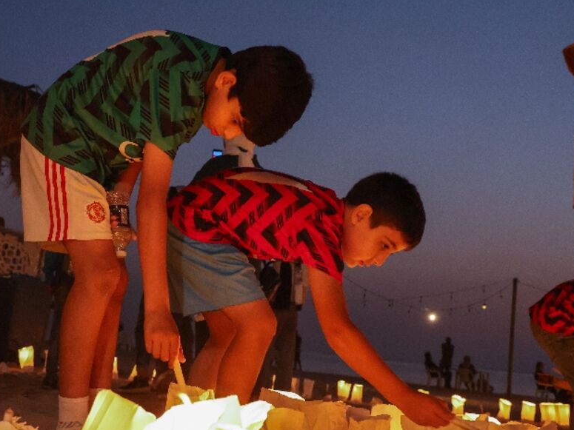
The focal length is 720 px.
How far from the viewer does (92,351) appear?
231cm

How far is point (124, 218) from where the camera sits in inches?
101

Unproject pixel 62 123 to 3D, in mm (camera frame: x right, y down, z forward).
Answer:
(-791, -324, 2491)

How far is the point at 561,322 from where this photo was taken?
195 inches

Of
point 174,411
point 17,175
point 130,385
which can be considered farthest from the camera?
point 17,175

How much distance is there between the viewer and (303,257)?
8.90 feet

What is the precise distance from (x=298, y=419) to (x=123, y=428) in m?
0.75

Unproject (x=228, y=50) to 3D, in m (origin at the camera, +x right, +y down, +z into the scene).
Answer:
(-0.21, -0.59, 2.57)

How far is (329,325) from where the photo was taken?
2596 millimetres

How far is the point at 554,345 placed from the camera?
4983 mm

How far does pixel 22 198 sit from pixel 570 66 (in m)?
10.0

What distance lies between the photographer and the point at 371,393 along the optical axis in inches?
436

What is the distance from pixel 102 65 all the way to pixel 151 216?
0.60 m

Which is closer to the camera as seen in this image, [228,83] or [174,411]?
[174,411]

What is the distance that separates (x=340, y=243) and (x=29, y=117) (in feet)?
4.10

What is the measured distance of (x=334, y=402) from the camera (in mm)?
2283

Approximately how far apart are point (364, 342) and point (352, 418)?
36 centimetres

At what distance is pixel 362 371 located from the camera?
2.58 m

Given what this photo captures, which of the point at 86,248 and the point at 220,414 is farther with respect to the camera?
the point at 86,248

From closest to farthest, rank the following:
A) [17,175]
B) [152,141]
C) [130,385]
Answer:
[152,141] → [130,385] → [17,175]

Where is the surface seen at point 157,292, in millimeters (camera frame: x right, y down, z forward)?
(-408, 244, 2233)

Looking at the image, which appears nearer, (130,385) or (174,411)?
(174,411)

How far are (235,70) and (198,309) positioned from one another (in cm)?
104
